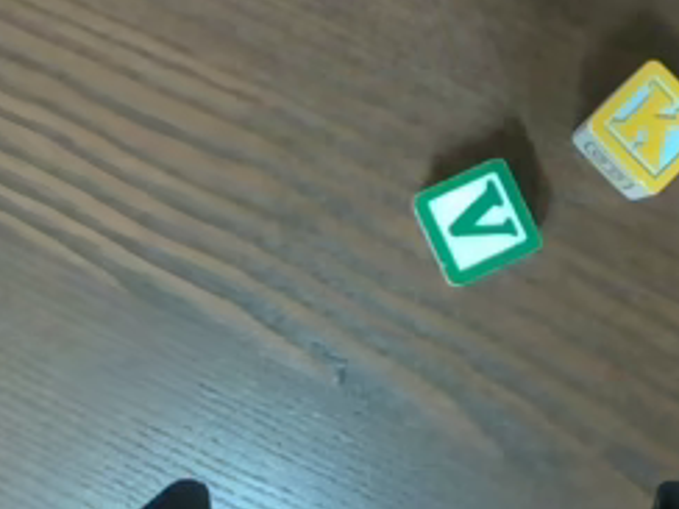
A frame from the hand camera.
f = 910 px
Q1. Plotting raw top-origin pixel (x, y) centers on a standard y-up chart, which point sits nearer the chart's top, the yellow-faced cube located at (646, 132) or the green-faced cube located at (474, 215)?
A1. The green-faced cube

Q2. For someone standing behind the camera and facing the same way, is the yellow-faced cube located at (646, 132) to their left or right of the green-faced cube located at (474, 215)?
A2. Right

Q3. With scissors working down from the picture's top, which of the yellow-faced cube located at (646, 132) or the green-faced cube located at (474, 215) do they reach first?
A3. The yellow-faced cube

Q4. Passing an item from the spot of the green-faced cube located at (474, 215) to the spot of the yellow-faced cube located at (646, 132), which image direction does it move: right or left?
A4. Right

